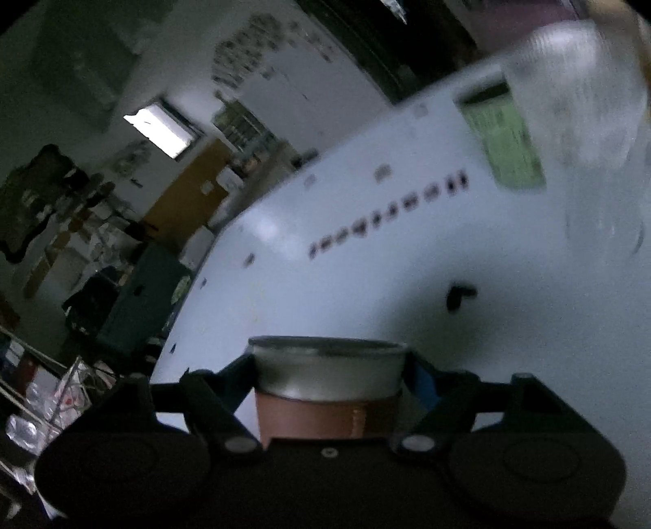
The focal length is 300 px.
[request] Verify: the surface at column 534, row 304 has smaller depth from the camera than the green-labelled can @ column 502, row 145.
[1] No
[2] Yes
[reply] [2]
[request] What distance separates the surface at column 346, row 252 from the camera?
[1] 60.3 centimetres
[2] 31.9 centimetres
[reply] [2]
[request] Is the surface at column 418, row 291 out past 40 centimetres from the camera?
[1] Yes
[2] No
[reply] [2]
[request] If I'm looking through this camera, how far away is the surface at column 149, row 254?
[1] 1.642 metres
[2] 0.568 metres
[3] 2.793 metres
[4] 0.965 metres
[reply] [1]
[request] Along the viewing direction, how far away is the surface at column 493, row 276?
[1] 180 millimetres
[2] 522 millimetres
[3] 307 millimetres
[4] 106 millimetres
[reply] [1]
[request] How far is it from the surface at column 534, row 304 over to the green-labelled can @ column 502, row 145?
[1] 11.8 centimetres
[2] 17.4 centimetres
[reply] [1]
